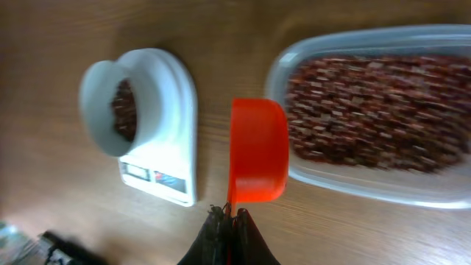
Q: Estimate the distance between the camera and the orange scoop at (x=259, y=127). (Unit: m)
A: The orange scoop at (x=259, y=127) lies at roughly 0.102 m from the camera.
Q: Estimate the distance between the camera and the scale at (x=156, y=158). (Unit: m)
A: The scale at (x=156, y=158) lies at roughly 0.356 m from the camera.
Q: For the scale at (x=156, y=158), is its width over 0.3 m?
A: nope
